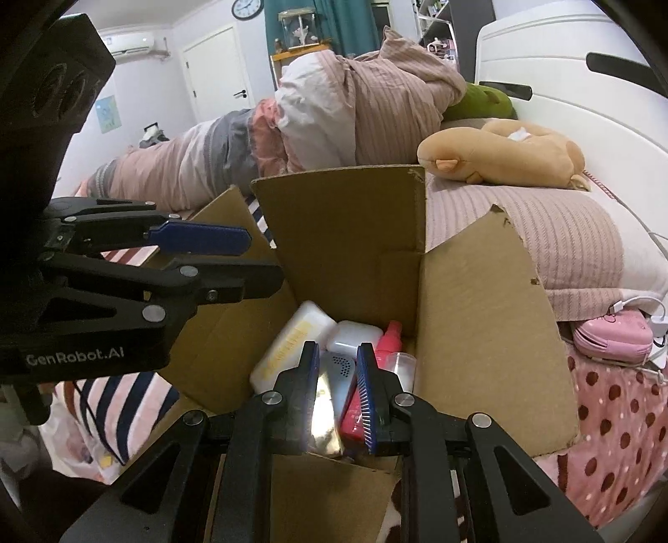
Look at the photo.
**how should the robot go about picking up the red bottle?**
grip it gently around its sides and lift it straight up so it doesn't catch on the things packed around it.

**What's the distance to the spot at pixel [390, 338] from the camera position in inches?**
9.0

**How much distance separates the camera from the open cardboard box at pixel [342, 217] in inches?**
7.2

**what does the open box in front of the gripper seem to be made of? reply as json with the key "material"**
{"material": "cardboard"}

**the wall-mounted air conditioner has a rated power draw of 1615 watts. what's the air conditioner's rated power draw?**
1615 watts

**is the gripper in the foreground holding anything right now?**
it doesn't seem to be holding anything, its jaws are open over the things in the box.

